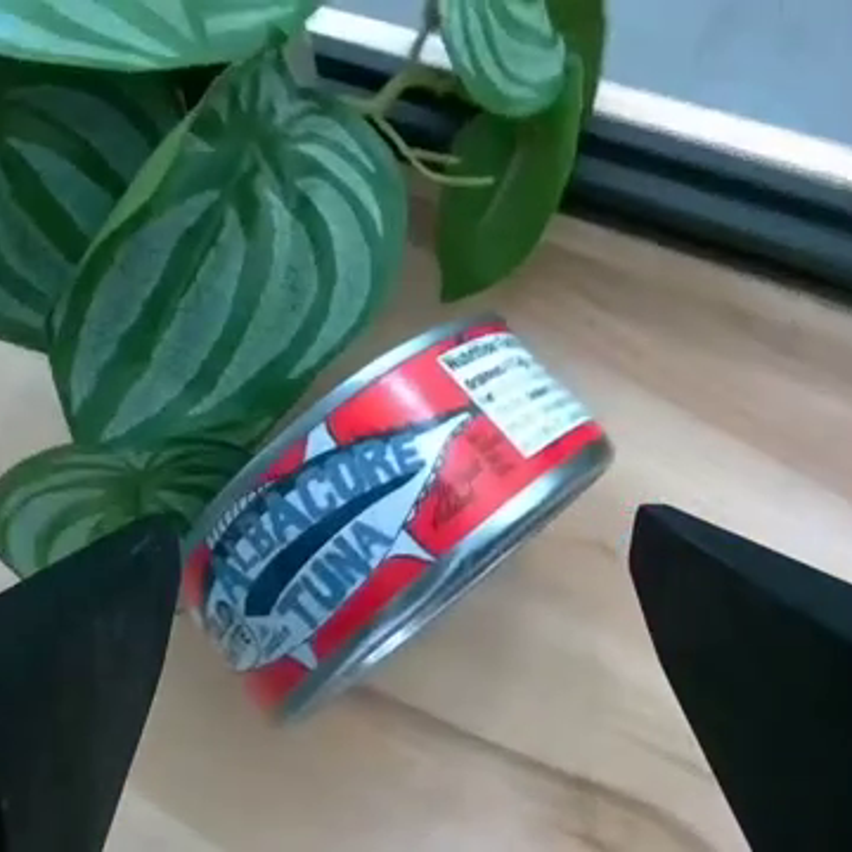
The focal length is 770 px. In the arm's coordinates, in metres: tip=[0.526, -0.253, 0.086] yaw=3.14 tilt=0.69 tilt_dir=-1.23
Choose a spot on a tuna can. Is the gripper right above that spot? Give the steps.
Tuna can: pixel (403, 514)
Going straight down, the gripper lands at: (431, 560)
Error right in the picture ≈ -0.003 m
Error up in the picture ≈ 0.007 m
Picture right, in the arm's axes = (cos(yaw), sin(yaw)) = (cos(3.14), sin(3.14)) = (-1.000, 0.002)
Picture up, in the arm's axes = (-sin(yaw), cos(yaw)) = (-0.002, -1.000)
Move = error right × picture right + error up × picture up = -0.003 × (-1.000, 0.002) + 0.007 × (-0.002, -1.000) = (0.003, -0.007) m
New position = tip + move = (0.526, -0.253) + (0.003, -0.007) = (0.529, -0.260) m
Length of the move = √(0.003² + (-0.007)²) = 0.008 m
Lined up (within 0.02 m)? 0.008 < 0.02, so yes
